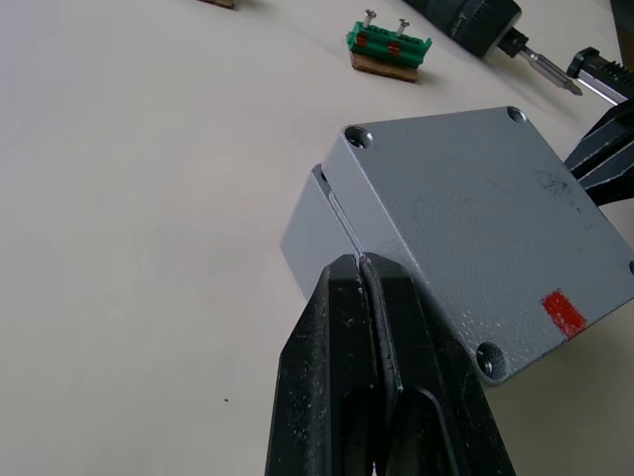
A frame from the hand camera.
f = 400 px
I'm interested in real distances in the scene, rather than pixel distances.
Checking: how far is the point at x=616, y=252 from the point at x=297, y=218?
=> 9.4 cm
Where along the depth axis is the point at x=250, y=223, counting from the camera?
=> 14.5 cm
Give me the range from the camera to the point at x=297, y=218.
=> 12.2 cm
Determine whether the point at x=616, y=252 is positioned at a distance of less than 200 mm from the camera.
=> Yes
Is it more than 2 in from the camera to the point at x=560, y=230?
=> Yes
